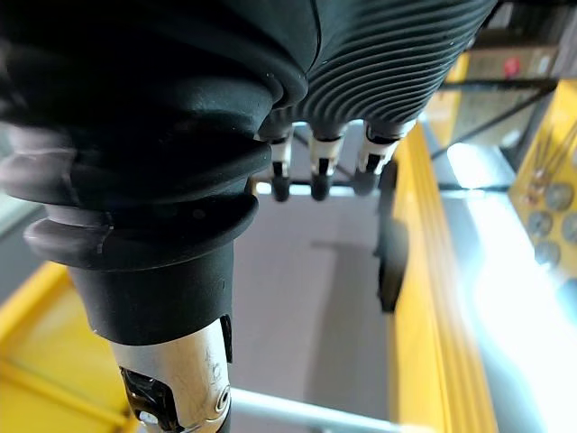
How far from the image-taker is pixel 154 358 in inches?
3.15

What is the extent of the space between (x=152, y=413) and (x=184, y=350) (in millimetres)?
21

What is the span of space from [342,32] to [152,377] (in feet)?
0.351

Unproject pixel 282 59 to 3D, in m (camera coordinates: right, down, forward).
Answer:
(0.000, -0.038, 0.062)

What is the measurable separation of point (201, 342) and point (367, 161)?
0.136 m

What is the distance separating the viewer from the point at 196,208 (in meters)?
0.070

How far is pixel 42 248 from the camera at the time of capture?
0.207 ft

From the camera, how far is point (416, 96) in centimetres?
10.0

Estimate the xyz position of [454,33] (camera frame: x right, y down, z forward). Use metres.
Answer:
(0.046, -0.051, 0.072)

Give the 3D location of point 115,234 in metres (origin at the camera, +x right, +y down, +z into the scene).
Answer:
(-0.037, 0.002, 0.061)

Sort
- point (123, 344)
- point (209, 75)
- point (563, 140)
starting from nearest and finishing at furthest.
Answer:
point (209, 75), point (123, 344), point (563, 140)

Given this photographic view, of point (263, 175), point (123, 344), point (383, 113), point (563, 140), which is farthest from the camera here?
point (563, 140)

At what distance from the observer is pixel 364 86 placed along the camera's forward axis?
93 mm

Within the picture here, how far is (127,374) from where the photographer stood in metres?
0.080

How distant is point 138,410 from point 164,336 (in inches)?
1.01

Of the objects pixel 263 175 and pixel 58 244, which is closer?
pixel 58 244

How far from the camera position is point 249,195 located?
0.085m

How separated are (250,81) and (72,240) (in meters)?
0.053

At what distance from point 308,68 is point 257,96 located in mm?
18

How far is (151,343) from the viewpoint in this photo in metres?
0.080

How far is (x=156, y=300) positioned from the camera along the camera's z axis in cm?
7.7

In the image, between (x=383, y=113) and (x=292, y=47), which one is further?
(x=383, y=113)
